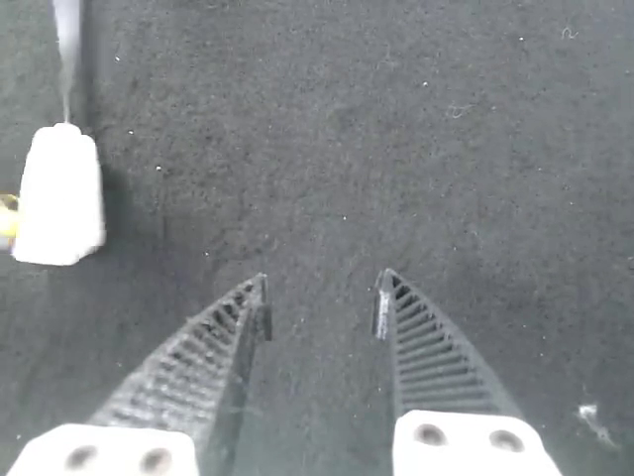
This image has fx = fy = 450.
**Question:** Say the depth of the spot at (270, 444). Round it.
**Answer:** ~16cm

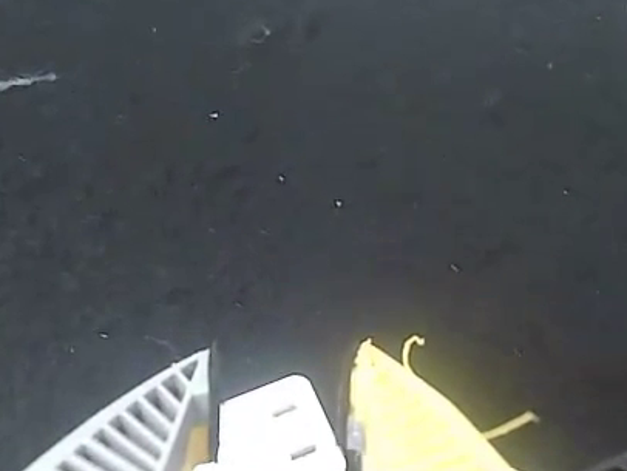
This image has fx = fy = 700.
**Question:** Say the depth of the spot at (464, 88). Round it.
**Answer:** ~29cm

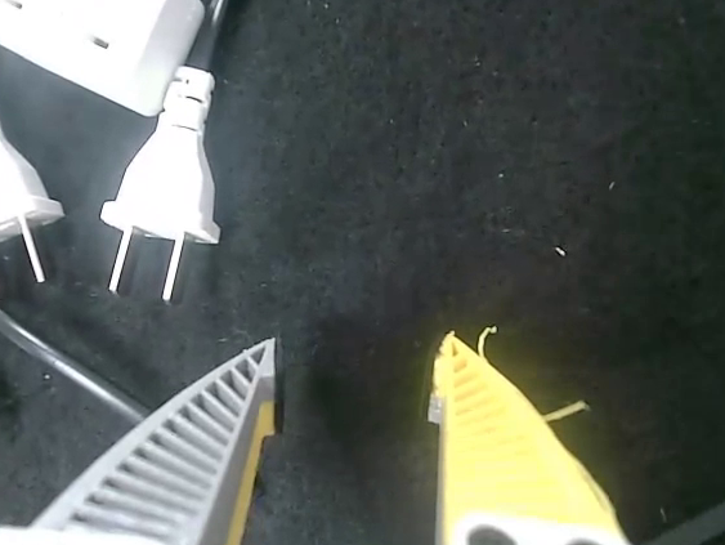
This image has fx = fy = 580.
**Question:** Say the depth of the spot at (356, 295). Round it.
**Answer:** ~13cm

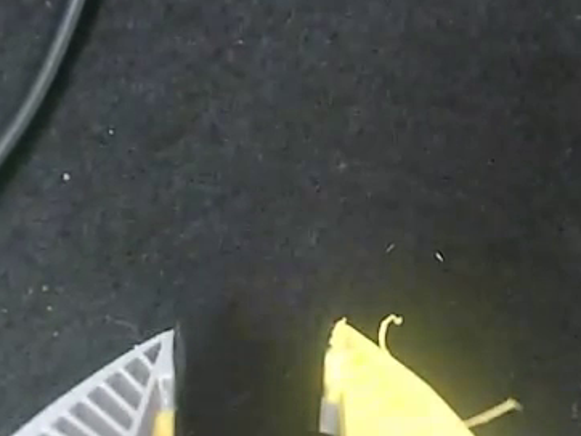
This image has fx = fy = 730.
**Question:** Say the depth of the spot at (156, 133). Round it.
**Answer:** ~13cm

